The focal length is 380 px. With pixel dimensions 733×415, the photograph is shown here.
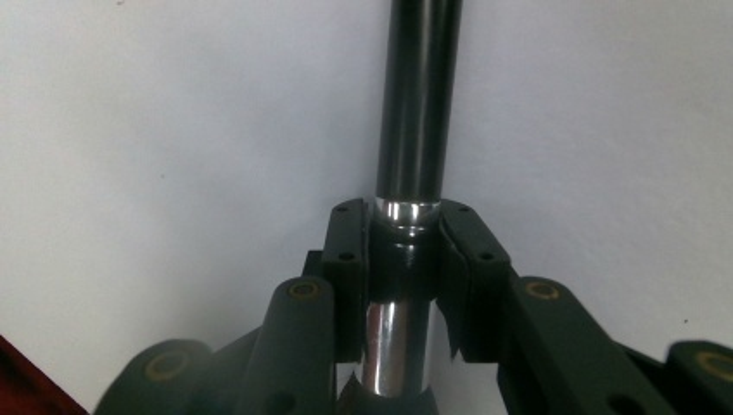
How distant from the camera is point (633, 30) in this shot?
0.10 m

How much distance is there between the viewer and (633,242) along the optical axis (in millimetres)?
106

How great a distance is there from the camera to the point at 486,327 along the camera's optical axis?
0.07m

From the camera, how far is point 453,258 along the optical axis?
76 millimetres

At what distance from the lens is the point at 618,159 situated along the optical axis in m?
0.10

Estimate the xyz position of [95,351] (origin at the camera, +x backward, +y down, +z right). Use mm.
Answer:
(-123, 48, -89)

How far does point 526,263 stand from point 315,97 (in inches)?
2.99

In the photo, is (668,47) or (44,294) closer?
(668,47)

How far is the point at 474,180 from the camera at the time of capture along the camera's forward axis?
10.5cm

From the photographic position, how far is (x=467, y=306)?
7.1 cm

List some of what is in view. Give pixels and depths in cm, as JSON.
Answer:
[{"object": "brush", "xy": [419, 104], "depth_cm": 7.3}]

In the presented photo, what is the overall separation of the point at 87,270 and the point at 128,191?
0.03m

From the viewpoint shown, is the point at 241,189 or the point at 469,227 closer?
the point at 469,227

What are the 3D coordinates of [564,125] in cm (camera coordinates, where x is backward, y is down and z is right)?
(-10.0, -2.2, 5.3)

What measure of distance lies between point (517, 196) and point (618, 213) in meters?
0.03

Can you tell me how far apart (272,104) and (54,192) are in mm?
72

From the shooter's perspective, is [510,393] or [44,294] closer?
[510,393]

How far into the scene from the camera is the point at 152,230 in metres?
0.11
